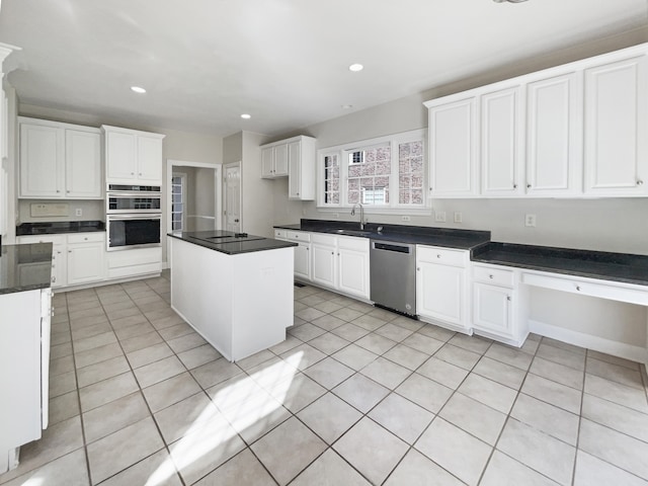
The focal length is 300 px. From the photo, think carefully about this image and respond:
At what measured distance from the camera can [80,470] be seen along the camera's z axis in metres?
1.38

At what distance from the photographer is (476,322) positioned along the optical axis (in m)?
2.72

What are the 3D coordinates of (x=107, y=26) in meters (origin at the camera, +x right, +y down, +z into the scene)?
(-1.65, -1.65, 2.27)

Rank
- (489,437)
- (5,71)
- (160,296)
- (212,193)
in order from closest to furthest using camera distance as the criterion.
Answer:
1. (489,437)
2. (5,71)
3. (160,296)
4. (212,193)

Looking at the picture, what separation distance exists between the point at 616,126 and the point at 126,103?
5.19 meters

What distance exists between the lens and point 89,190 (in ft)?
14.2

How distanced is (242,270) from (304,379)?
3.04 ft

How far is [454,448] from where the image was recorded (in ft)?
4.99

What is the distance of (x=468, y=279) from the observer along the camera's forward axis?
2715 millimetres

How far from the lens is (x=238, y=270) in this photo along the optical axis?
7.54 ft

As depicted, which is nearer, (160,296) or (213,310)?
(213,310)

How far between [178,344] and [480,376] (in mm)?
2467

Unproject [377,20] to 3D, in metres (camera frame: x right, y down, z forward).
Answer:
(0.39, -1.65, 2.20)

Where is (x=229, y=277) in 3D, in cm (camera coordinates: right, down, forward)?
(-74, 27, 231)

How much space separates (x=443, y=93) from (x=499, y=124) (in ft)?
3.07

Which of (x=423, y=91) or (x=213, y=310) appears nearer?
(x=213, y=310)

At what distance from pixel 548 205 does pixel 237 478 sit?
311cm

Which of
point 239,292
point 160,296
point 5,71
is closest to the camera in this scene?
point 239,292

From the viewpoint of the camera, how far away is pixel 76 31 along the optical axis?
7.64 ft

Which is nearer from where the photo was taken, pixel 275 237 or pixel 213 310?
pixel 213 310

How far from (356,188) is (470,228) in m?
1.72

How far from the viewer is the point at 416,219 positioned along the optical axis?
3684 millimetres

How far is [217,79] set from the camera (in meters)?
3.20
